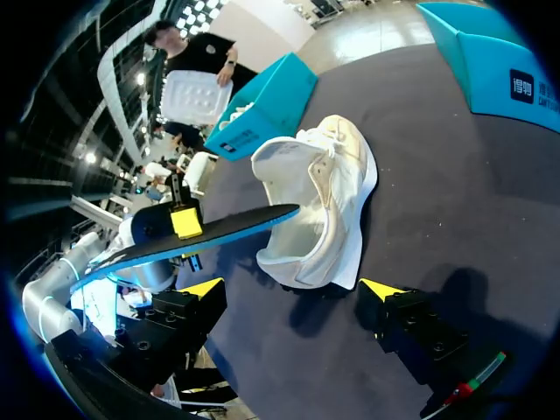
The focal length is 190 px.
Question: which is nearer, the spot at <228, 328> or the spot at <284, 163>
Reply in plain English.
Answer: That would be the spot at <284, 163>.

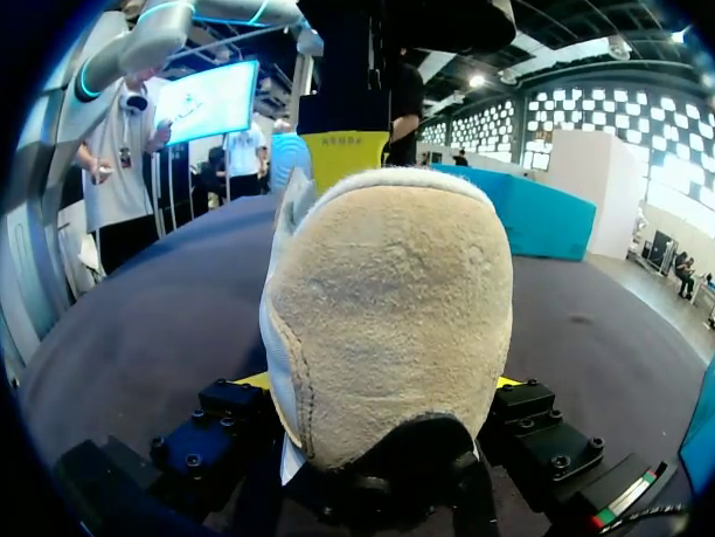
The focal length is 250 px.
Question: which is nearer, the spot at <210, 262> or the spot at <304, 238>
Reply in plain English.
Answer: That would be the spot at <304, 238>.

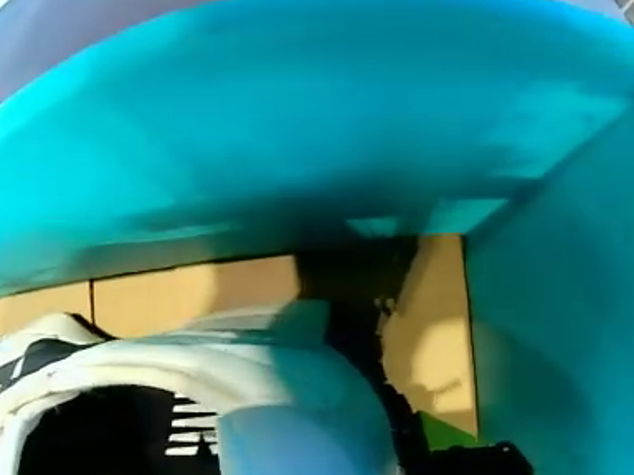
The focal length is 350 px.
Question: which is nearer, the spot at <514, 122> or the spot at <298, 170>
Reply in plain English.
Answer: That would be the spot at <514, 122>.

